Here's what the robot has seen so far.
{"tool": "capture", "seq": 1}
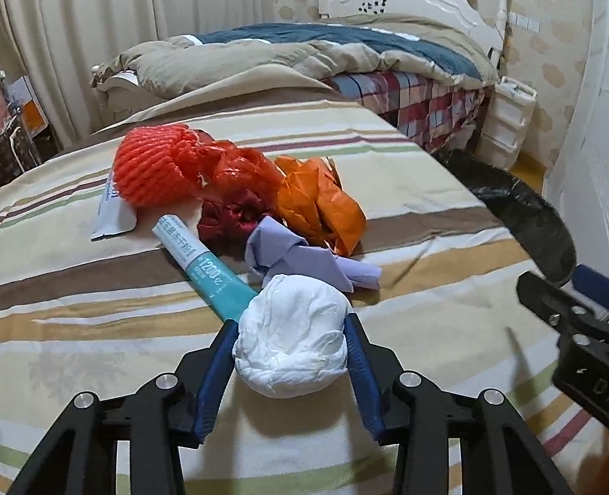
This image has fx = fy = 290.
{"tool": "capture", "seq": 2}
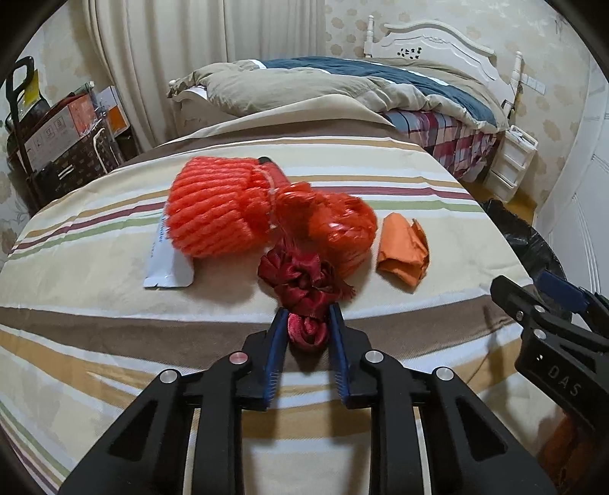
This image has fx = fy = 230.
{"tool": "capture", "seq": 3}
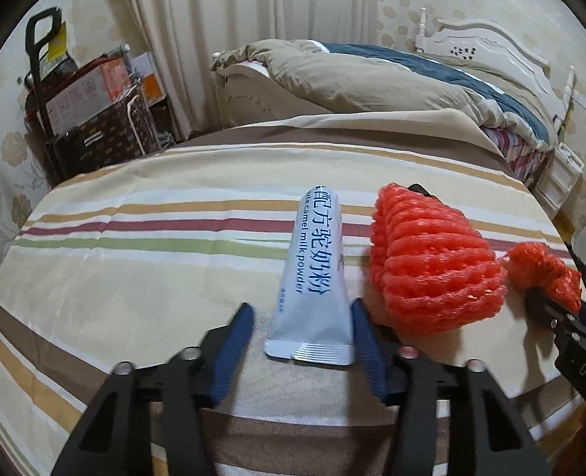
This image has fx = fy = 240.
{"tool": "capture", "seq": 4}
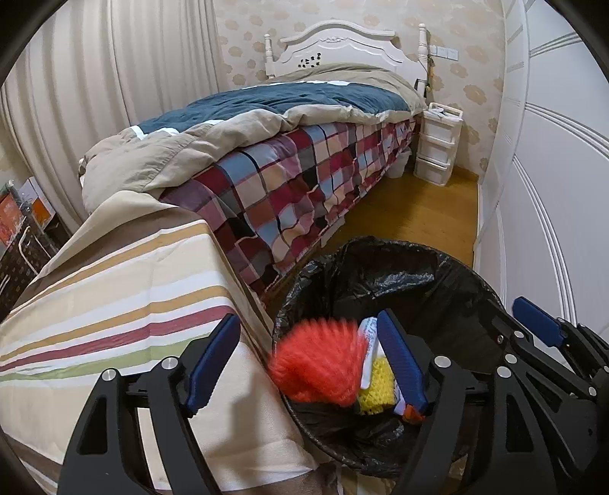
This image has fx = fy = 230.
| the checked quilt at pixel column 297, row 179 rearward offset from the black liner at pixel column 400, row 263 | 266 millimeters |
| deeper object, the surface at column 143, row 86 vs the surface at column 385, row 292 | the surface at column 143, row 86 |
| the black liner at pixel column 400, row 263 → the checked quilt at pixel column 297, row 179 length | 363 millimeters |
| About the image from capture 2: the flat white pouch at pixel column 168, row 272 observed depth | 141 millimeters |
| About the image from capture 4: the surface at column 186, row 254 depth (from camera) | 200 millimeters |
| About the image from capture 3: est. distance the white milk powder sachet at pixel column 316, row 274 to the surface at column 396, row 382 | 64 millimeters |
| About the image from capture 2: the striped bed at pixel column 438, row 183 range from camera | 220 millimeters |
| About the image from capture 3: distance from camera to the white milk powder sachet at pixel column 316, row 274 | 115 millimeters |
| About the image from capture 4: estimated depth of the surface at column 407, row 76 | 1263 millimeters |
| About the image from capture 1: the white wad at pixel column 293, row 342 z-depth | 104 millimeters |
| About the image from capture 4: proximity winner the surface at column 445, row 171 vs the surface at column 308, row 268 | the surface at column 308, row 268 |
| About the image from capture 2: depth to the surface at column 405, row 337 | 119 millimeters |
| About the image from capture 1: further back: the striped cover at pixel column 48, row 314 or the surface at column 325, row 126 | the surface at column 325, row 126 |
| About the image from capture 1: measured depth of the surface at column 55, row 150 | 1217 millimeters |
